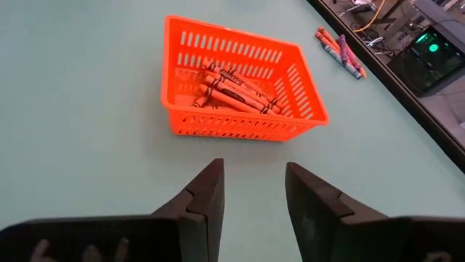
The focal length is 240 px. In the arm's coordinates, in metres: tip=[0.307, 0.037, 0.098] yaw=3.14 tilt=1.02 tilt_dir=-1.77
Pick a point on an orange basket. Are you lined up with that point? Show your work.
Orange basket: pixel (240, 86)
Where the gripper would land if it went straight down: (210, 226)
Offset right in the picture ~ 0.020 m
Offset up in the picture ~ 0.140 m
Picture right, in the arm's axes = (cos(yaw), sin(yaw)) = (cos(3.14), sin(3.14)) = (-1.000, 0.002)
Picture up, in the arm's axes = (-sin(yaw), cos(yaw)) = (-0.002, -1.000)
Move = offset right * picture right + offset up * picture up = 0.020 * (-1.000, 0.002) + 0.140 * (-0.002, -1.000) = (-0.020, -0.140) m
Target = tip + move = (0.307, 0.037) + (-0.020, -0.140) = (0.287, -0.103) m
Length of the move = sqrt((-0.020)**2 + (-0.140)**2) = 0.141 m
Lined up (within 0.02 m)? 0.141 >= 0.02, so no
